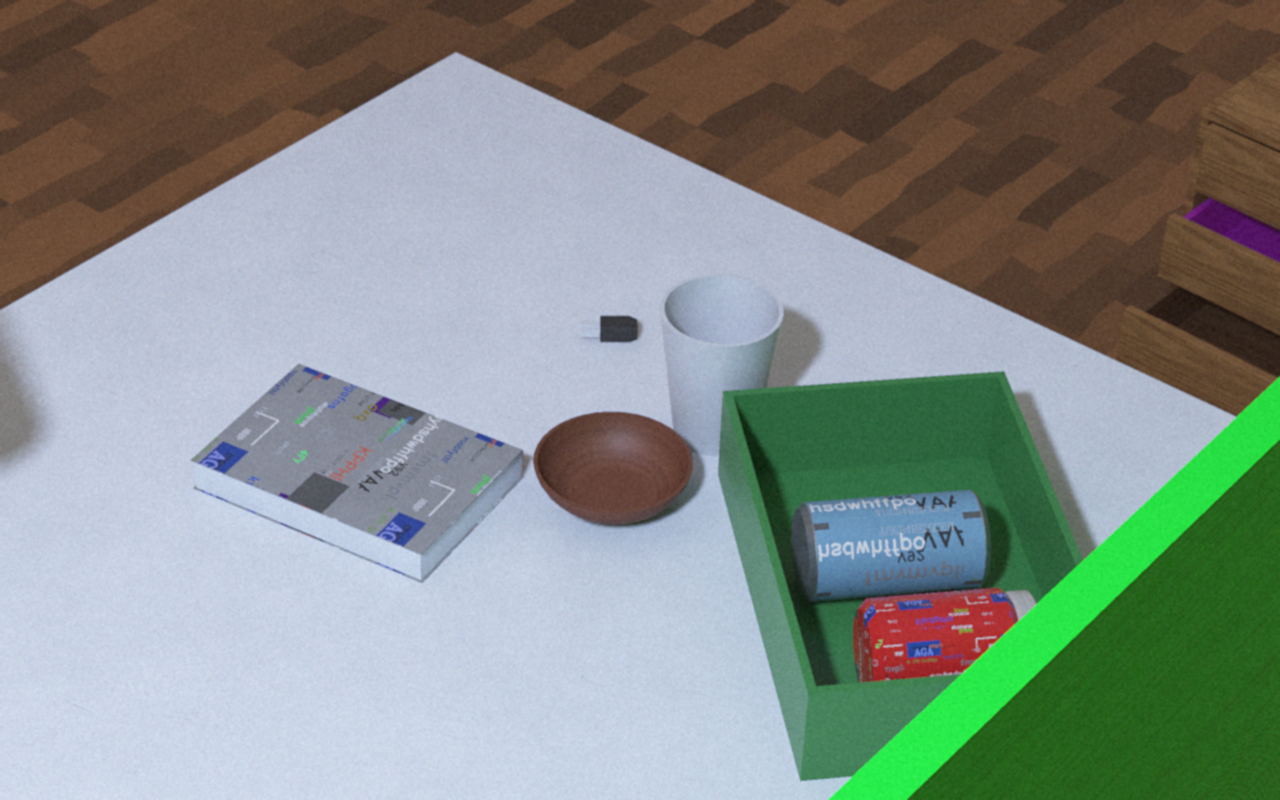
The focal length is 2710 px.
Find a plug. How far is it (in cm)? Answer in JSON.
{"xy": [611, 329], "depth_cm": 202.5}
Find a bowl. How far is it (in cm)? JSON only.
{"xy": [613, 466], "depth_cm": 191.2}
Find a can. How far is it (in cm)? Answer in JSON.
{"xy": [890, 545], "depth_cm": 177.1}
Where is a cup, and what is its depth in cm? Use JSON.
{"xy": [709, 365], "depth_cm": 186.8}
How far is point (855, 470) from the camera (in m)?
1.918
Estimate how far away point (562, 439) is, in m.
1.905
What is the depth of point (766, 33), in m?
4.146
